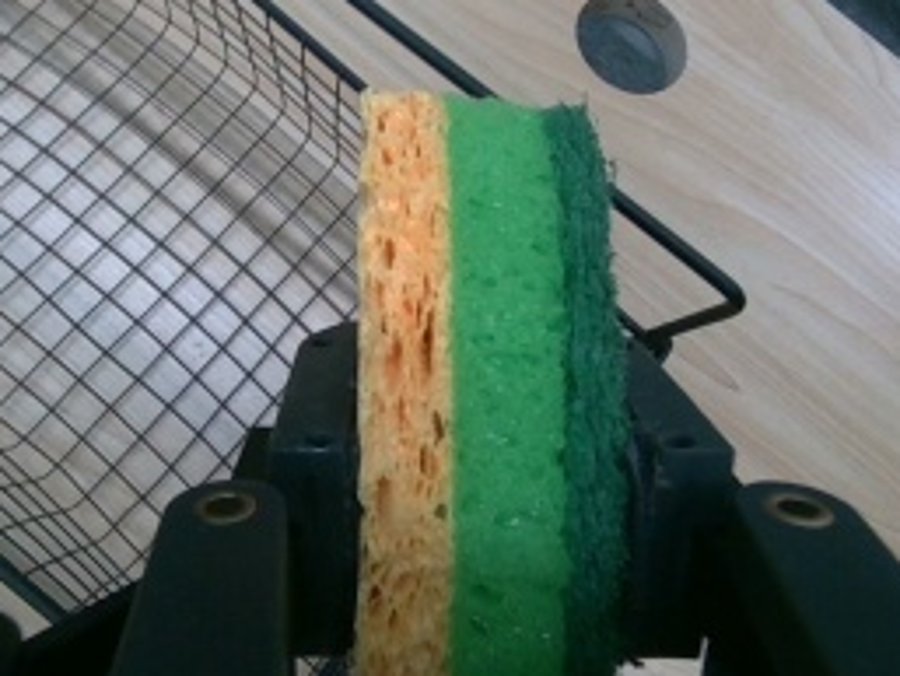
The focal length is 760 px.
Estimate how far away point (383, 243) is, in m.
0.078
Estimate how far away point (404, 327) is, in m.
0.076
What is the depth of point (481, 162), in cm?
8.1
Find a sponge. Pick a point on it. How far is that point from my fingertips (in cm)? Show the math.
Where the fingertips would meet: at (458, 380), depth ≈ 11.2 cm
Sponge: at (488, 334), depth ≈ 7.6 cm
Forward = object depth − fingertip depth = 7.6 − 11.2 = -3.6 cm
Right of the fingertips ≈ 0.0 cm
Down from the fingertips ≈ -0.7 cm
Straight-line distance = √(forward² + right² + down²) = √((-3.6)² + 0.0² + (-0.7)²) = 3.7 cm
